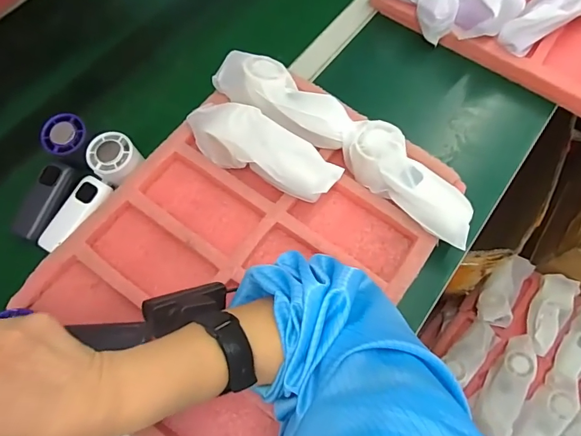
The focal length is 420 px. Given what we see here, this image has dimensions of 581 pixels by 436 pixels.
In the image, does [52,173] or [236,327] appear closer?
[236,327]

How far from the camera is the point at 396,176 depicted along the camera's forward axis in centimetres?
46.8

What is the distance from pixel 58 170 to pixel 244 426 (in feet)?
1.189

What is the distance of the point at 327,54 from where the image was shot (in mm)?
624

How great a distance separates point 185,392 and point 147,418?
30 mm

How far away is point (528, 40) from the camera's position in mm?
575

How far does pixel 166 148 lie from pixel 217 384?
30.6 cm

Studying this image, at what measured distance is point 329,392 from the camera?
28.0 centimetres

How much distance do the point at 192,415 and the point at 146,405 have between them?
146mm

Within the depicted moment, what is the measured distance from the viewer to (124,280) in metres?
0.450

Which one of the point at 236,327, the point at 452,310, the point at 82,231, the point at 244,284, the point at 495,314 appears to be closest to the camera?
the point at 236,327

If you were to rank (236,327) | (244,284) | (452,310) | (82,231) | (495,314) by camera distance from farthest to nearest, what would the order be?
(452,310), (495,314), (82,231), (244,284), (236,327)

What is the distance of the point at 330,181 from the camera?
18.02 inches

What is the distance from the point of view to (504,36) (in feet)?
1.904

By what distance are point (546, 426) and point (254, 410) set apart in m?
0.656

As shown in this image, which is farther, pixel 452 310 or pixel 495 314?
pixel 452 310

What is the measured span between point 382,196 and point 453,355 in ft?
1.703

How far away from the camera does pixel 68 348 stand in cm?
27.0

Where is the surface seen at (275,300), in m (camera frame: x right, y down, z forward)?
(-0.012, 0.067, 0.339)

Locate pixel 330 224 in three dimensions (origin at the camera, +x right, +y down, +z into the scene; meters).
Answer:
(0.048, 0.008, 0.500)

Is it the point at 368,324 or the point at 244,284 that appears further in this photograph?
the point at 244,284

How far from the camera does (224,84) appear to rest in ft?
1.736

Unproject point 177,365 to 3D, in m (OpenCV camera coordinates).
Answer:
(-0.081, 0.106, 0.303)
